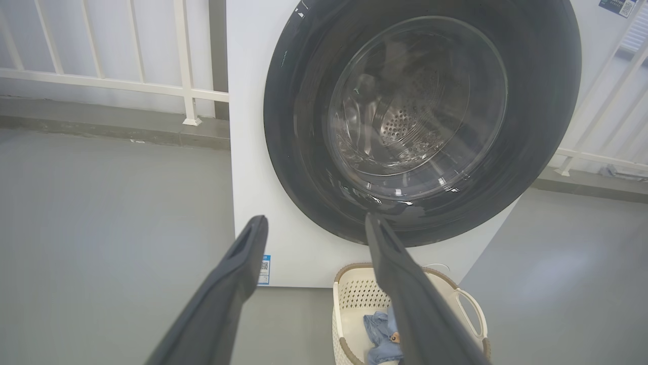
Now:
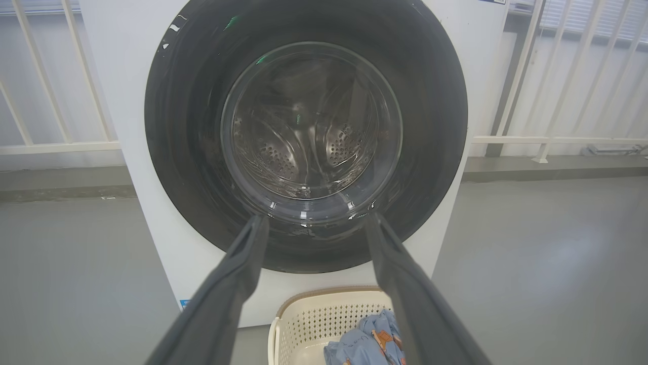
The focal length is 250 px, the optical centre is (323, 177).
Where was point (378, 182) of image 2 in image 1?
[458, 170]
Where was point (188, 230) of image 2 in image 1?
[268, 188]
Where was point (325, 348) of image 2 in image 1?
[365, 316]
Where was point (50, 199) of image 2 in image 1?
[76, 134]
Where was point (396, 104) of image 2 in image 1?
[507, 96]
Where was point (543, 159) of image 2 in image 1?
[566, 172]
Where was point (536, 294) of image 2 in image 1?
[553, 296]
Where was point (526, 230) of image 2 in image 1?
[544, 236]
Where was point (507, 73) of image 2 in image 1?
hidden
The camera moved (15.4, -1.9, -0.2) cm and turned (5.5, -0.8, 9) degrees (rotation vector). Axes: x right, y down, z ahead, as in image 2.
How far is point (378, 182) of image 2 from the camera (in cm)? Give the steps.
Same point in image 1: (458, 170)
Lens distortion: small
With the camera's turn undone = (458, 170) rotated by (-5.5, 0.8, -9) degrees = (461, 173)
Shift in x = 461 - 378 = 83 px
Pixels from centre = 461 - 323 = 138 px
Depth = (focal length × move right - pixels from centre × move ahead) / shift = (250 × 15.4 - 138 × (-0.2)) / 83 = (3850 - (-27.6)) / 83 = 3877.6 / 83 = 46.7 cm
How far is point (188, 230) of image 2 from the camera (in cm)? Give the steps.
Same point in image 1: (268, 188)
Lens distortion: small
With the camera's turn undone = (268, 188) rotated by (-5.5, 0.8, -9) degrees = (275, 220)
Shift in x = 275 - 188 = 87 px
Pixels from centre = 275 - 323 = -48 px
Depth = (focal length × move right - pixels from centre × move ahead) / shift = (250 × 15.4 - (-48) × (-0.2)) / 87 = (3850 - 9.6) / 87 = 3840.4 / 87 = 44.1 cm
